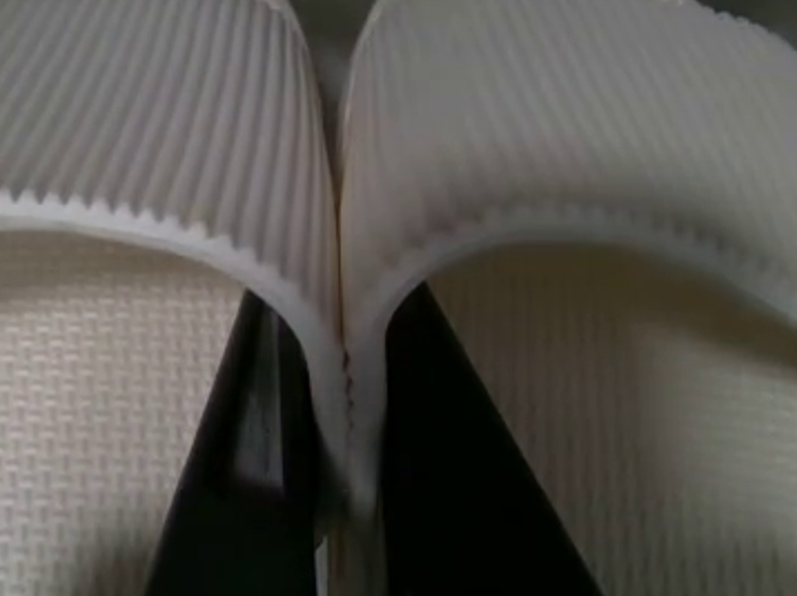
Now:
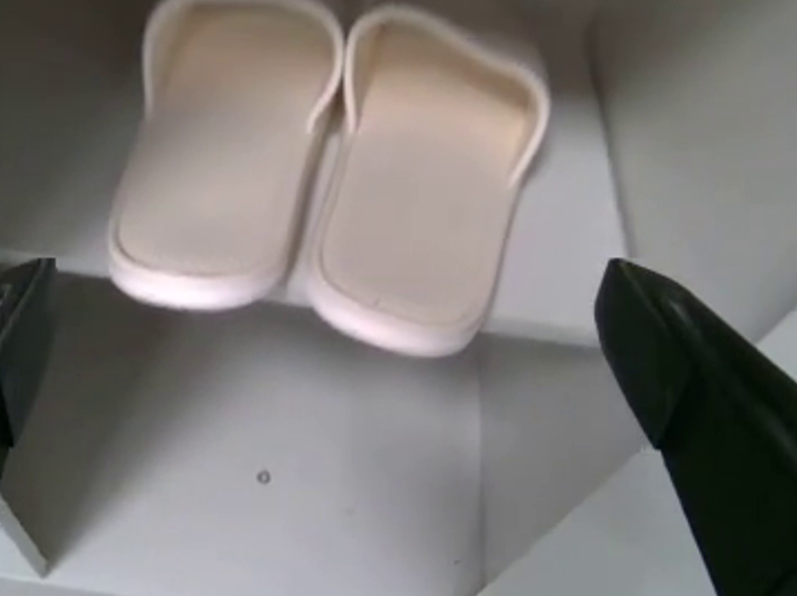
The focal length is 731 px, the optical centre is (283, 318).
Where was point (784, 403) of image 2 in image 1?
on the gripper
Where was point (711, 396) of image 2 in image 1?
on the gripper
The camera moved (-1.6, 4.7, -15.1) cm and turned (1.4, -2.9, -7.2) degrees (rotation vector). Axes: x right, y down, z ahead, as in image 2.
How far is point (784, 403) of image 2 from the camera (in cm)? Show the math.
Match in image 1: it moves with the camera, so can't triangulate
Estimated depth: about 8.8 cm
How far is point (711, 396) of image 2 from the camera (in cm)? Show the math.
Match in image 1: it moves with the camera, so can't triangulate
Estimated depth: about 9.4 cm
